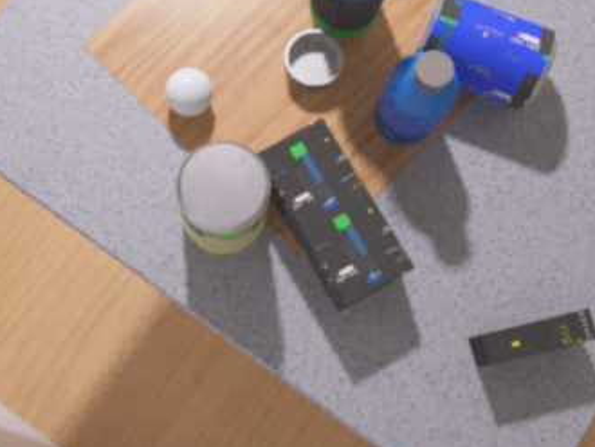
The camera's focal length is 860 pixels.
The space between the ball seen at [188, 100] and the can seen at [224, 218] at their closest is 5.4 cm.
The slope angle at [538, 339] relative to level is 0 degrees.
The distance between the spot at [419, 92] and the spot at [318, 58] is 13.6 cm.
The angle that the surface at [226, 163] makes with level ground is 0 degrees.
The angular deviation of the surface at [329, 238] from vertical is 90 degrees.
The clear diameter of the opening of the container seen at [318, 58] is 4.9 cm.
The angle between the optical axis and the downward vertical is 12 degrees.
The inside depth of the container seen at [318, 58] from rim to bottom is 1.7 cm.
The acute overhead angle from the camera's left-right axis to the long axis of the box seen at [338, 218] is 59 degrees.
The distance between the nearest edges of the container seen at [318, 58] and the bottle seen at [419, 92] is 4.2 cm.
